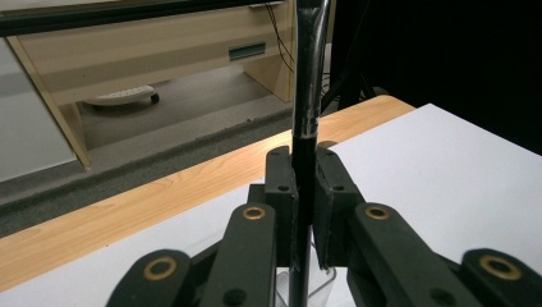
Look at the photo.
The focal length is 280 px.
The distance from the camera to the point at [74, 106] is 1.568 metres.
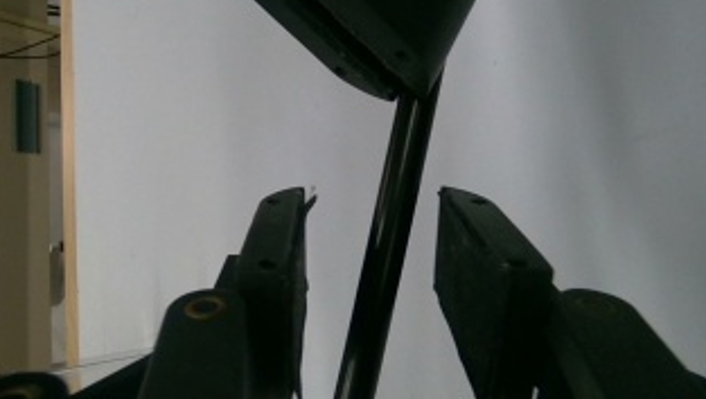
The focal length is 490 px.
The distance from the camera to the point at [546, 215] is 0.159 metres.
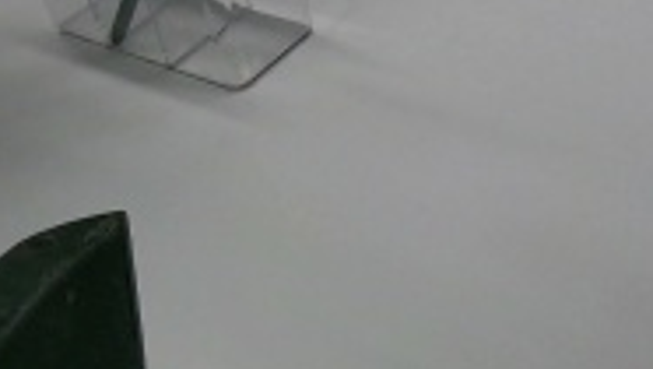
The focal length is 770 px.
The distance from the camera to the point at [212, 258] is 0.277 metres.
